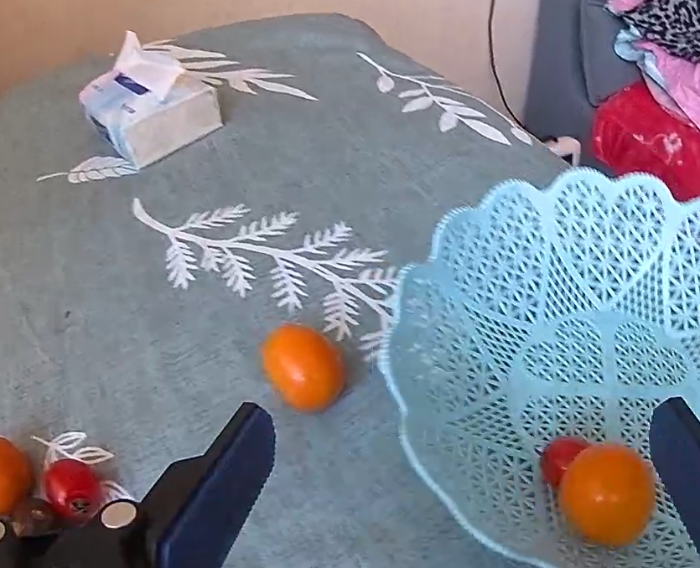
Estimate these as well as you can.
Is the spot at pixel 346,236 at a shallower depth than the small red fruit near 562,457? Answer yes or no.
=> No.
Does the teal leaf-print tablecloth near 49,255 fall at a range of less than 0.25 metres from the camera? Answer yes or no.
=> No.
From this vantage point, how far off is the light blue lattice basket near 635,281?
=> 26.3 centimetres.
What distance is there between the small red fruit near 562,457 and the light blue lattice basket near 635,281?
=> 12.7 centimetres.
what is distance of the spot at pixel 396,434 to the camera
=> 23.5 centimetres.
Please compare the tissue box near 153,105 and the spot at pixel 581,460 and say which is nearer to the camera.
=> The spot at pixel 581,460.
